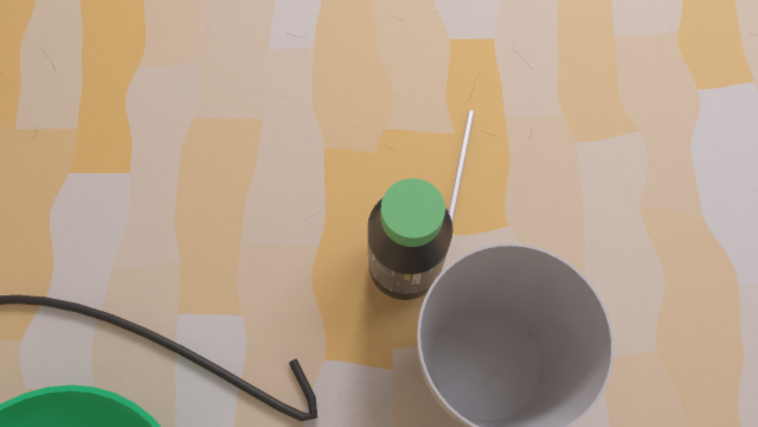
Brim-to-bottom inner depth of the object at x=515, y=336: 85 mm
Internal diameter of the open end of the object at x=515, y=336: 85 mm
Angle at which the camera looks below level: 69 degrees
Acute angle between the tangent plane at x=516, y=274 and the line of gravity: 7 degrees
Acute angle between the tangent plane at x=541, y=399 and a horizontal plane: 78 degrees
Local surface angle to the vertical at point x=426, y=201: 90 degrees
